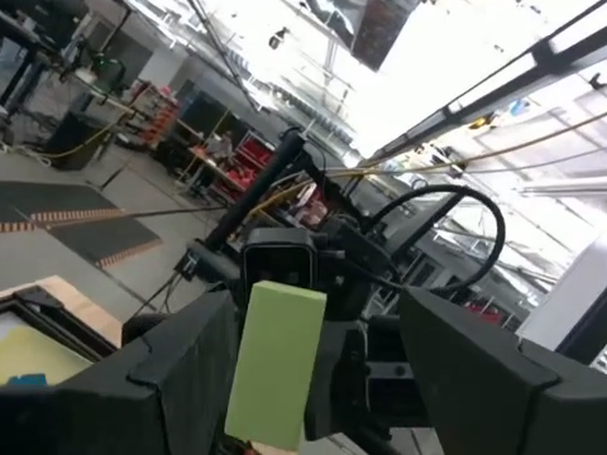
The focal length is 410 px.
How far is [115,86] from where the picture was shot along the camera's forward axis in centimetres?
450.7

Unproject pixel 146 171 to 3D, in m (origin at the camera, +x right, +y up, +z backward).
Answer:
(-2.147, 0.766, -5.463)

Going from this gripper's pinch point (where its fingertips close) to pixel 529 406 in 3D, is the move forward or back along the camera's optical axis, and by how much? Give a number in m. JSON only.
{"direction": "back", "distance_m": 0.049}

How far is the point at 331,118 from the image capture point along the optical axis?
16.351 ft

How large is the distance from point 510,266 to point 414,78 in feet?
7.73

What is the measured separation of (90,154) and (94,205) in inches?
35.09

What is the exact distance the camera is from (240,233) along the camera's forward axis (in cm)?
115.3

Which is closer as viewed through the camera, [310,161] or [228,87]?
[310,161]

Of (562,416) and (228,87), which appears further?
(228,87)

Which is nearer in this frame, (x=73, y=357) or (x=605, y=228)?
(x=73, y=357)

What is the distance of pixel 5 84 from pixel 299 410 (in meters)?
4.73

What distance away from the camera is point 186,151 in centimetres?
525.8

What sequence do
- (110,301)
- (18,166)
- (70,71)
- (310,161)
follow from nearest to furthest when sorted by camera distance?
(310,161) < (110,301) < (18,166) < (70,71)

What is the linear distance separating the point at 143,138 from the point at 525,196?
4445 mm

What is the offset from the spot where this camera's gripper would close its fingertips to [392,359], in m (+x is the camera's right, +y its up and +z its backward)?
(0.048, -0.058, -0.133)

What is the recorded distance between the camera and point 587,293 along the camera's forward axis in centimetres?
325.5

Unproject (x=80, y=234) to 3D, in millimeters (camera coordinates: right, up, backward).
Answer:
(-1649, -51, -2923)

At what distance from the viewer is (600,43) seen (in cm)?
151.1

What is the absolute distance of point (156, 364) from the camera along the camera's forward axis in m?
0.06

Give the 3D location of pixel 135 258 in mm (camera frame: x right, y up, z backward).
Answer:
(-1347, -248, -3209)

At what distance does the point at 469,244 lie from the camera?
15.090 ft

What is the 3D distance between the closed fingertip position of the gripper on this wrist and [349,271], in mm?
210

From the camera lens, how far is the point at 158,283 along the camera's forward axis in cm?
312.7

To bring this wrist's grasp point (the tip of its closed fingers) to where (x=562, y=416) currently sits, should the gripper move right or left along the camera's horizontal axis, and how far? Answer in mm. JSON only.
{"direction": "right", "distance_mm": 30}

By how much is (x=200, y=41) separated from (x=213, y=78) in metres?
0.45

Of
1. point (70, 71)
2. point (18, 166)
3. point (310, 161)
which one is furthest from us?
point (70, 71)

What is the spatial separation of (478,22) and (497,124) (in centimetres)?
143.2
